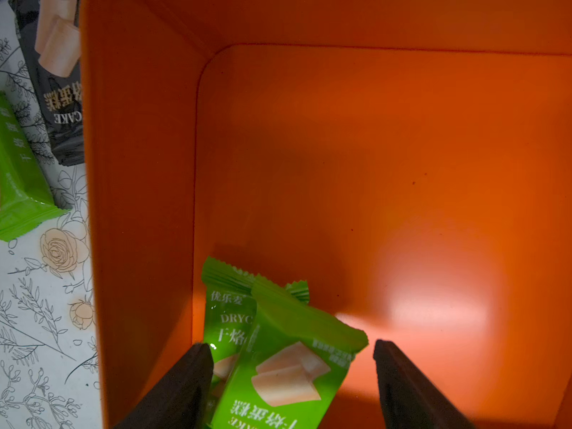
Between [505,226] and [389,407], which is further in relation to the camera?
[505,226]

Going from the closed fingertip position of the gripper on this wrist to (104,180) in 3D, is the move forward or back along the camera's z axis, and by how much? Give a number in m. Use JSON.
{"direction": "back", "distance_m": 0.025}

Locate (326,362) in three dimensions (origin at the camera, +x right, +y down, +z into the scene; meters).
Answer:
(0.015, 0.052, 0.091)

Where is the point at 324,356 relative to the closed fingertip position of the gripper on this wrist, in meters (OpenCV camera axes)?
(0.013, -0.001, -0.004)

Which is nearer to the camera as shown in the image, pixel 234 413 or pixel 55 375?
pixel 234 413

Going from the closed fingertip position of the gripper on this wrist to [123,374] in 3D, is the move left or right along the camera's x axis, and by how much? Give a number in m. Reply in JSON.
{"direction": "left", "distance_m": 0.058}

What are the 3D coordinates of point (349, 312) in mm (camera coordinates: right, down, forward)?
(32, 46, 121)

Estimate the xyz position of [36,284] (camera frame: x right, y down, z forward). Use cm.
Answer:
(-15.9, 4.2, 15.6)

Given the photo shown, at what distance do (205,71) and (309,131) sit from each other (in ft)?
0.183

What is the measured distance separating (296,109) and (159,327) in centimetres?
10.7

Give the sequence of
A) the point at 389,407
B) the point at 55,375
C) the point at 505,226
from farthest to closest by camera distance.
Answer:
the point at 55,375 > the point at 505,226 > the point at 389,407

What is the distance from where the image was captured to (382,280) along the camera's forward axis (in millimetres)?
115

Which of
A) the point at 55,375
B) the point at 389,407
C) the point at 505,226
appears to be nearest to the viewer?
the point at 389,407

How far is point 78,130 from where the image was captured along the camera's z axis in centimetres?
11.7

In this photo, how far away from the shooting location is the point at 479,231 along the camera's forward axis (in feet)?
0.342

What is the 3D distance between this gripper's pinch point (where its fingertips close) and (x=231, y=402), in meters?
0.030

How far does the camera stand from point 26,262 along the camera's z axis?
0.154 m

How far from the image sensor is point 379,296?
0.384 feet

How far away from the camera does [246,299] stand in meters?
0.107

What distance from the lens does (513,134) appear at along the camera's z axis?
0.096 m

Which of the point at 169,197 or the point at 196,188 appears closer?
the point at 169,197

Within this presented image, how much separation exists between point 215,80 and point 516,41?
118 millimetres

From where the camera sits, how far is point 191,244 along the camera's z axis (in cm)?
12.5

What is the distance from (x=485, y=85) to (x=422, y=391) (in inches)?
4.21

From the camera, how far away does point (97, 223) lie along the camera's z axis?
7.0cm

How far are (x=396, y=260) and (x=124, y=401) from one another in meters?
0.120

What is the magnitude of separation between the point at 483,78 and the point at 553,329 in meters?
0.107
